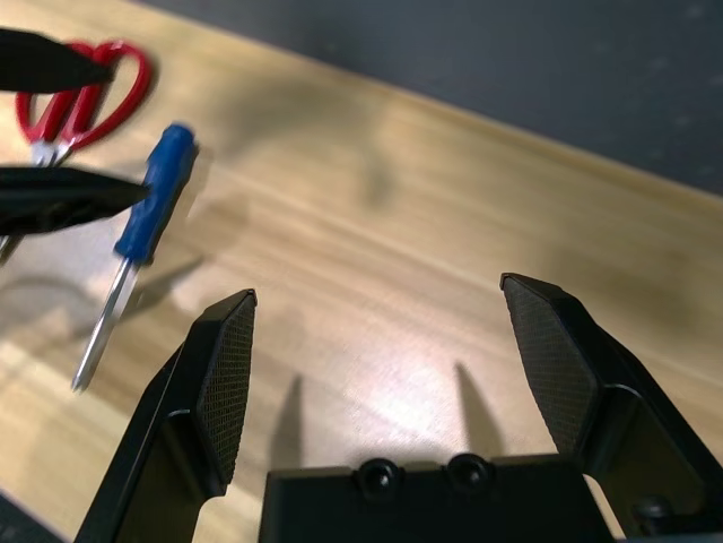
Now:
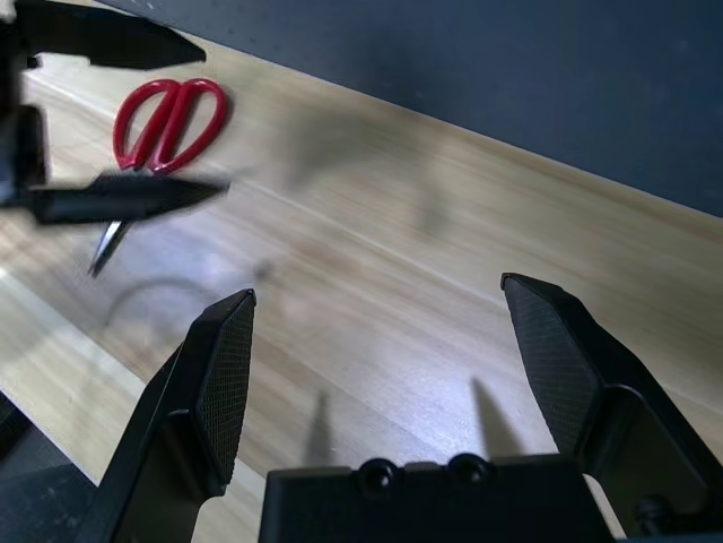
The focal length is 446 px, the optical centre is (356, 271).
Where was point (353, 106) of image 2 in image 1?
[291, 71]
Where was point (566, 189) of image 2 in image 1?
[515, 153]
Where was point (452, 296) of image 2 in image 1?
[407, 266]
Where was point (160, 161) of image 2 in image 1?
[76, 131]
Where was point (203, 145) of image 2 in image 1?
[126, 113]
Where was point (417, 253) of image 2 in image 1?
[369, 224]
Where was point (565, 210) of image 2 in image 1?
[515, 175]
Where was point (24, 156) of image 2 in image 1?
out of view
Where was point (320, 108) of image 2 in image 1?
[256, 72]
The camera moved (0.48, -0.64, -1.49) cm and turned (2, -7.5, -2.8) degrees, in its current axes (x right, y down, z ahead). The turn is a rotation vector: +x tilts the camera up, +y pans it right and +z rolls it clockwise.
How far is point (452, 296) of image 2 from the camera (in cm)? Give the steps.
In image 1: (407, 266)
Lens distortion: small
Without the rotation = (407, 266) rotated by (-2, 7.5, 2.8) degrees = (467, 286)
Disparity in x = 467 - 452 = 15 px
Pixels from centre = 467 - 356 = 111 px
Depth = (focal length * move right - pixels from centre * move ahead) / disparity = (446 * 0.48 - 111 * (-1.49)) / 15 = (214.08 - (-165.39)) / 15 = 379.47 / 15 = 25.3 cm
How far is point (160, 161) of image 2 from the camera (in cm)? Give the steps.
In image 1: (76, 131)
Lens distortion: small
Without the rotation = (76, 131) rotated by (-2, 7.5, 2.8) degrees = (160, 146)
Disparity in y = 146 - 161 = -15 px
Pixels from centre = 146 - 271 = -125 px
Depth = (focal length * move down - pixels from centre * move ahead) / disparity = (446 * (-0.64) - (-125) * (-1.49)) / (-15) = (-285.44 - 186.25) / (-15) = -471.69 / (-15) = 31.4 cm
